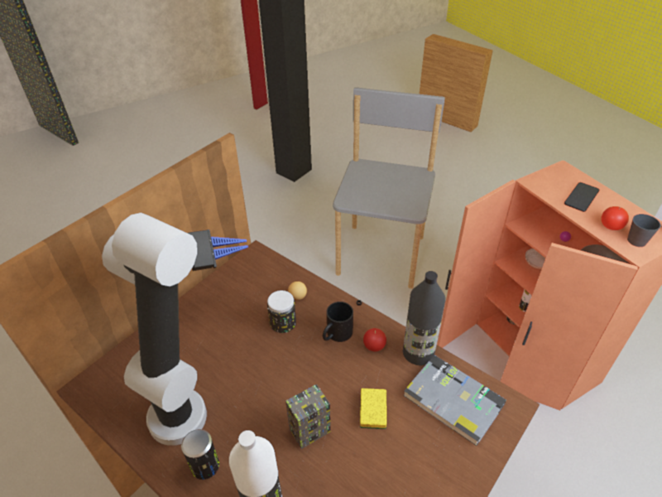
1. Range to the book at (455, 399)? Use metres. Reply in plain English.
The depth is 1.36 m.
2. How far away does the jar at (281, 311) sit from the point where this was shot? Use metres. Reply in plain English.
Looks like 1.48 m.
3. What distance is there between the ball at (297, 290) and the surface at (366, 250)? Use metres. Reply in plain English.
They're about 1.36 m apart.
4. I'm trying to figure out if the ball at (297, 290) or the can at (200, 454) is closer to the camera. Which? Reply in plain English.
Closer: the can
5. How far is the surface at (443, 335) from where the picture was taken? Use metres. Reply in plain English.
The depth is 2.37 m.
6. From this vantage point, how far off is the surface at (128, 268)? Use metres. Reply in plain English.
The camera is 1.17 m from the surface at (128, 268).
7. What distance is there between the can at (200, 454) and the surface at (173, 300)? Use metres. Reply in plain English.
Roughly 0.35 m in a straight line.
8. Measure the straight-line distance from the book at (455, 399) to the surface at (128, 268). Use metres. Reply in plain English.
I'd say 0.85 m.
